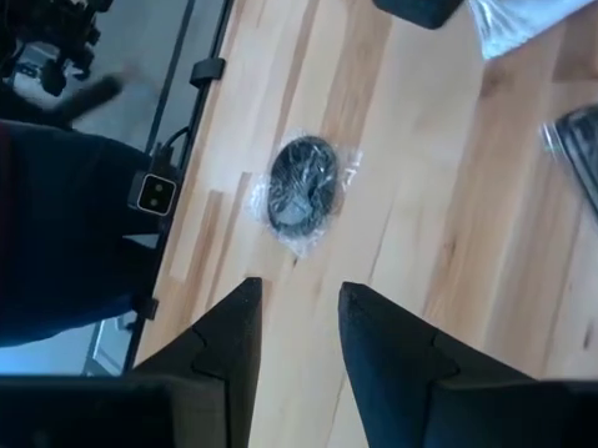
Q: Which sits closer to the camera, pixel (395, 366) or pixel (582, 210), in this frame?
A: pixel (395, 366)
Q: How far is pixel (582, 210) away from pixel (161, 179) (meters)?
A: 0.395 m
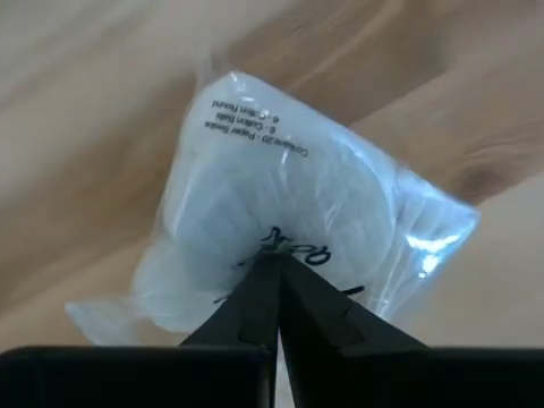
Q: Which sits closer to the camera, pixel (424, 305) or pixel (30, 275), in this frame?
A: pixel (30, 275)
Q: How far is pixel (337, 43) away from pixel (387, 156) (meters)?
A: 0.034 m
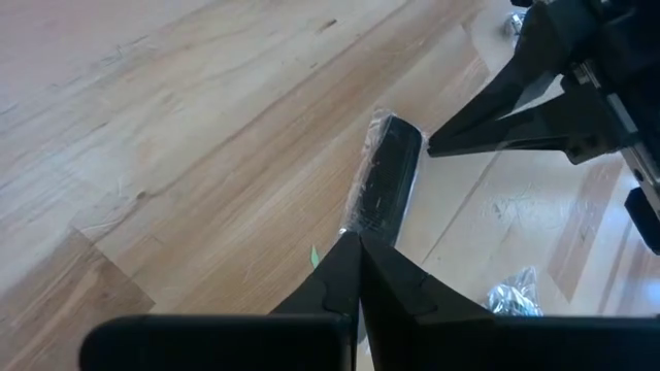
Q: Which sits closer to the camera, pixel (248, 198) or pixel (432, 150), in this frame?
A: pixel (248, 198)
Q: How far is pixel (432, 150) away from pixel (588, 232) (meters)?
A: 0.207 m
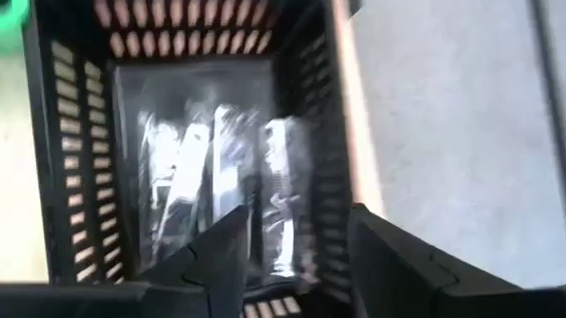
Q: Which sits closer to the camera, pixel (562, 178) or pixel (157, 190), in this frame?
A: pixel (157, 190)
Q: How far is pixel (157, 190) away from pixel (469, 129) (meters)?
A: 1.345 m
